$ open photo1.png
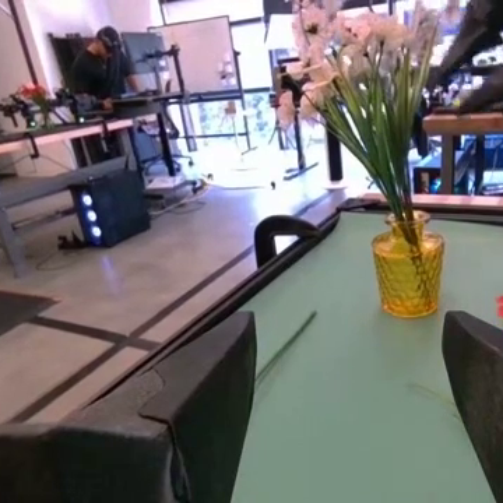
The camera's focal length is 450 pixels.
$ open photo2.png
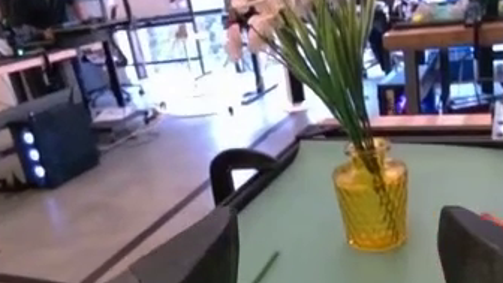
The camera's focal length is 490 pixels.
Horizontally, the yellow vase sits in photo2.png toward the right.
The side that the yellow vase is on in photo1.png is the right.
